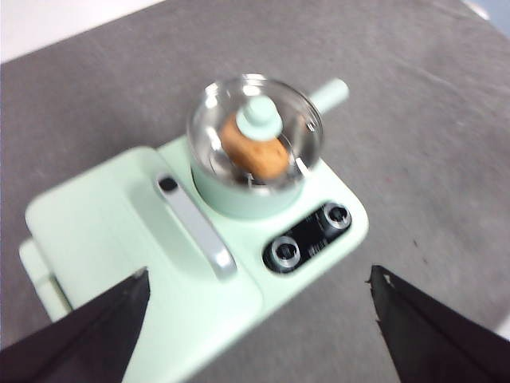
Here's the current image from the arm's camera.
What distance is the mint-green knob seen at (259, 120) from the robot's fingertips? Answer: About 27.1 cm.
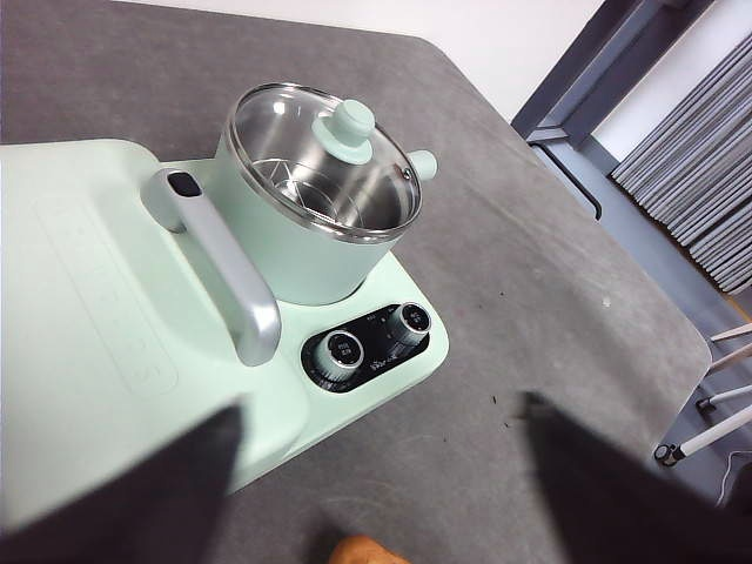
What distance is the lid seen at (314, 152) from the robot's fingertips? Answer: About 31.3 cm.
